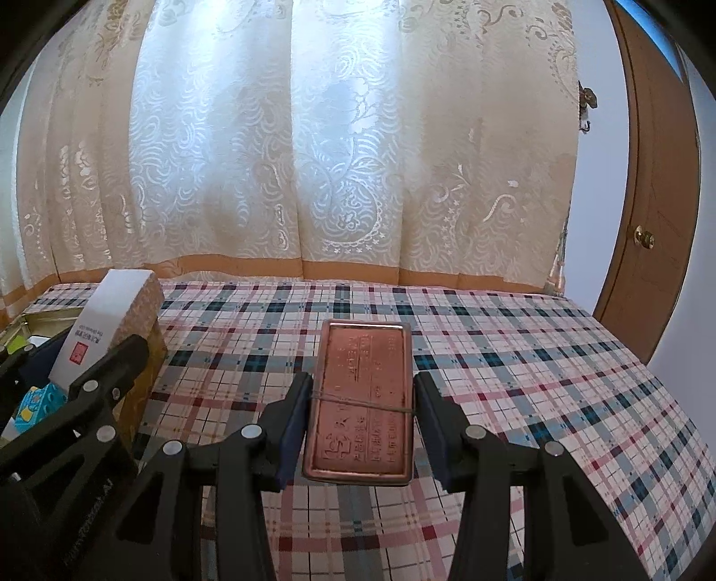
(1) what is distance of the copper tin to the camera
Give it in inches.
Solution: 3.7 in.
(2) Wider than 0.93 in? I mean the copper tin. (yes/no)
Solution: Yes.
